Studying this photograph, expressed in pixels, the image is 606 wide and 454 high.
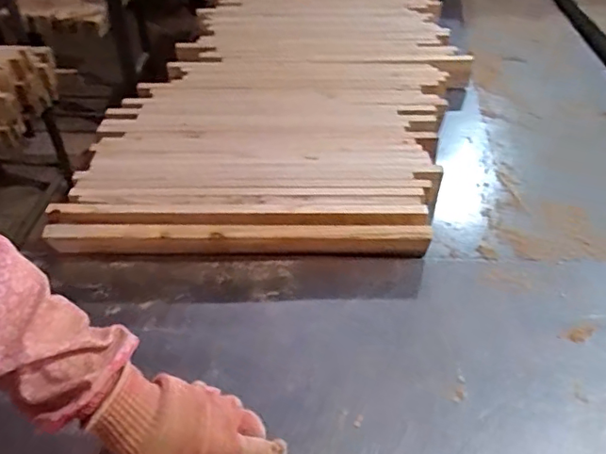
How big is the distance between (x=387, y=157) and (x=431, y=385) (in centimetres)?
36.3

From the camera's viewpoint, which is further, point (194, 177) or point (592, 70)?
point (592, 70)

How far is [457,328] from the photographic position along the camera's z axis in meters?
0.642

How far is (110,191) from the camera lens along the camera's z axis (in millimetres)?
756

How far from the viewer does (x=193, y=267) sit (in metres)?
0.712

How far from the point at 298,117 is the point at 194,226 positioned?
1.118 ft

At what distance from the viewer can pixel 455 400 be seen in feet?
1.891

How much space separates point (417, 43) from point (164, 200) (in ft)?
2.349

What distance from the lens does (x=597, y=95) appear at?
1107 millimetres

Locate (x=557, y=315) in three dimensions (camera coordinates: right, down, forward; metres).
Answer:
(0.305, 0.106, 0.660)

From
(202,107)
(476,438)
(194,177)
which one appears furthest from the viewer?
(202,107)

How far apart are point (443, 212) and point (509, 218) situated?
10.1 cm

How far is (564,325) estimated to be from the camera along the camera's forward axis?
64.6 centimetres

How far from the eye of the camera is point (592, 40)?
139.7 centimetres

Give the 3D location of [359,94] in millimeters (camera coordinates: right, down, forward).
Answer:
(102, -238, 985)

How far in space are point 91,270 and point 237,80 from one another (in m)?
0.504

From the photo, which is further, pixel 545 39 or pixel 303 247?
pixel 545 39

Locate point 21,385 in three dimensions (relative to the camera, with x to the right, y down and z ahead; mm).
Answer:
(-214, 121, 415)

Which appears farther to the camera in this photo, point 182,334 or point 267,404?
point 182,334

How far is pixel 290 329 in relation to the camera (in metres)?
0.640

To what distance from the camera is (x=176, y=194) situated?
75.1 centimetres

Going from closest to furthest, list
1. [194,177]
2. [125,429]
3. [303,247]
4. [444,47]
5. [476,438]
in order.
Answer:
[125,429] < [476,438] < [303,247] < [194,177] < [444,47]

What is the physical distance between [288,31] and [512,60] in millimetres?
523
